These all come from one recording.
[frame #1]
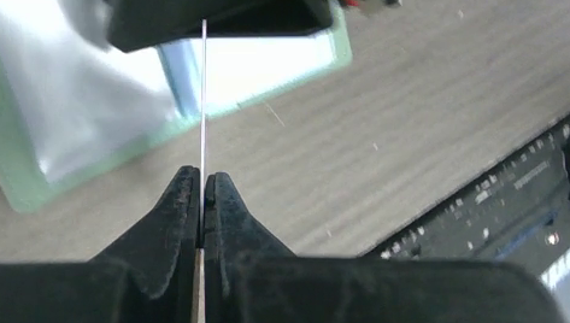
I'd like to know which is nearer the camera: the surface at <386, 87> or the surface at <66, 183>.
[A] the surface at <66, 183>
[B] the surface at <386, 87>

[A]

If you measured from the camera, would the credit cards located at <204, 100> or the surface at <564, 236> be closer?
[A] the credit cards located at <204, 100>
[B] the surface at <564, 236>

[A]

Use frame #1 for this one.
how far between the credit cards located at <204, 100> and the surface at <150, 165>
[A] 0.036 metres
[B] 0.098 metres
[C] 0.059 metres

[A]

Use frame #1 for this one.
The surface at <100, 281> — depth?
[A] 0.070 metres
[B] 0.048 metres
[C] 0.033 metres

[C]

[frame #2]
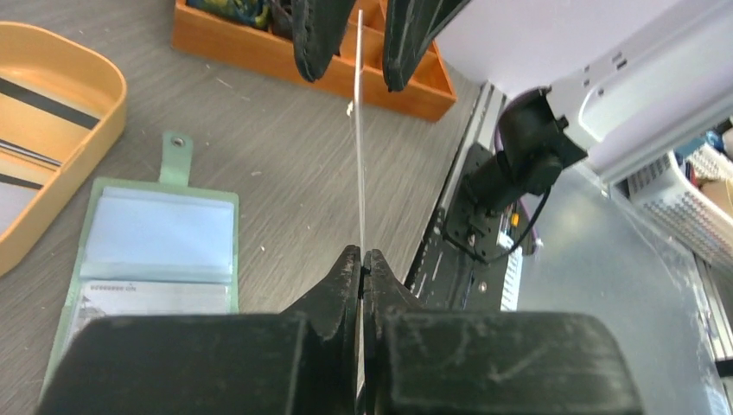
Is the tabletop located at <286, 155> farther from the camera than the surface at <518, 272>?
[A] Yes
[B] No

[B]

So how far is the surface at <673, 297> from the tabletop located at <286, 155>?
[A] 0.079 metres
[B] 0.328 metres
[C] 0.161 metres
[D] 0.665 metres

[D]

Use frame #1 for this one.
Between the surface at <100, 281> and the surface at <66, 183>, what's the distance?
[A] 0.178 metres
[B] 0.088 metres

[A]

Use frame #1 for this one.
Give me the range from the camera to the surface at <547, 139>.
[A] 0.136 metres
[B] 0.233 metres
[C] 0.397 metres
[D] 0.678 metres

[C]

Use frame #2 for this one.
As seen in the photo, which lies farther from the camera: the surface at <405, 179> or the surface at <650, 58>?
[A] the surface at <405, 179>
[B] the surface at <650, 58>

[A]

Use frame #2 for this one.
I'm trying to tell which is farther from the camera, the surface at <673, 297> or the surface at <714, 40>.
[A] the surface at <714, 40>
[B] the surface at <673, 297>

[B]

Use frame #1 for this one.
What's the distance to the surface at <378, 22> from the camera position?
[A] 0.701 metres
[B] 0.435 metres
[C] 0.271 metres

[C]

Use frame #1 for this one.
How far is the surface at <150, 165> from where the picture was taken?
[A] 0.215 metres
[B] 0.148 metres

[A]

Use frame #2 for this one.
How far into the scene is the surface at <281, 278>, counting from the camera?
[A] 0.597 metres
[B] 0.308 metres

[B]

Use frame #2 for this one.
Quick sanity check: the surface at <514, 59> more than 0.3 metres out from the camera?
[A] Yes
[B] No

[A]

